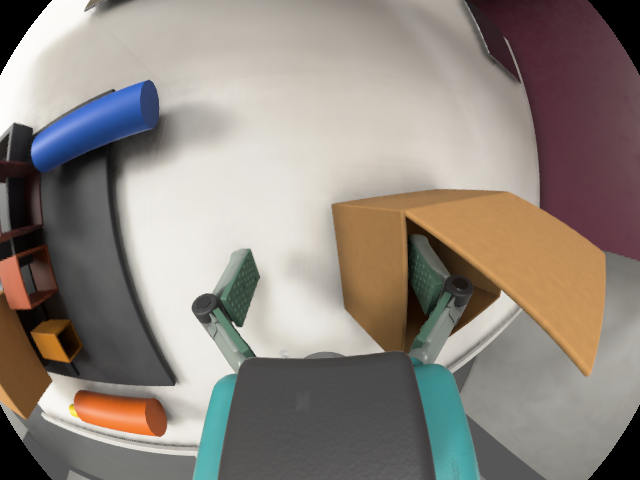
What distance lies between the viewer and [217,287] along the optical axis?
0.336 ft

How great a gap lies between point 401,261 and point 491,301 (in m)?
0.13

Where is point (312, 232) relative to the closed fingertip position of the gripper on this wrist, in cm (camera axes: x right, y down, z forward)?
(-1.2, -1.7, 4.1)

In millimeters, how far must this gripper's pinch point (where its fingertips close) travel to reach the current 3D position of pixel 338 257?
51

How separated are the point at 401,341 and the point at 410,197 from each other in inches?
3.87

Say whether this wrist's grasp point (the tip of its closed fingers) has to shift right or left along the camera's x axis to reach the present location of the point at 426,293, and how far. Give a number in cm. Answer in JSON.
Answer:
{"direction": "right", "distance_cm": 4.9}

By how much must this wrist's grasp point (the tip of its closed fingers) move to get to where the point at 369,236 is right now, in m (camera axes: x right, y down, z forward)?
(0.024, -0.013, -0.009)

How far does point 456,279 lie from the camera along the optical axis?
0.285 ft

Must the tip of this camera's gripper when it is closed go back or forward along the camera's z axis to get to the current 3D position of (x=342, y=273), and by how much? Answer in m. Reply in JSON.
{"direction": "forward", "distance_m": 0.049}

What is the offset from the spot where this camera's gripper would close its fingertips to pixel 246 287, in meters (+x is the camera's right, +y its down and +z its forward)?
(-0.048, 0.017, -0.017)

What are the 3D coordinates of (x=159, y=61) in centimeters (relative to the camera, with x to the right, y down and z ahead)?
(-13.8, -15.3, 10.3)

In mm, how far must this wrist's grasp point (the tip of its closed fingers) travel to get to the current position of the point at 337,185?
69

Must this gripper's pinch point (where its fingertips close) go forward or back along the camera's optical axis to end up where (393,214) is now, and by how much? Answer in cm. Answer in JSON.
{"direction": "back", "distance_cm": 3.6}

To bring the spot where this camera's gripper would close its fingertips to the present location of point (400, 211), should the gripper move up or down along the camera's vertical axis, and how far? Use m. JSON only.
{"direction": "up", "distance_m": 0.024}

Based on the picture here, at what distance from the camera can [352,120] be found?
0.17 metres

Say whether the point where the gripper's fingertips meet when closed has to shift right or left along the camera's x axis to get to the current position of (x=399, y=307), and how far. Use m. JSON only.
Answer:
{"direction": "right", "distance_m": 0.038}

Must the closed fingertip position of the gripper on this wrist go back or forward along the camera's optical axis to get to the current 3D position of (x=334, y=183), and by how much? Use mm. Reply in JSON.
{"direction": "forward", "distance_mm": 39}

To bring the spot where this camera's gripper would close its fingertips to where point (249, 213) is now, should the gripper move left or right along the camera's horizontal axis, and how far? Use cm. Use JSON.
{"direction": "left", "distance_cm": 5.9}

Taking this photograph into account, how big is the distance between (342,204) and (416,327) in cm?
11.1

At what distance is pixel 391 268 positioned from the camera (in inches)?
4.37
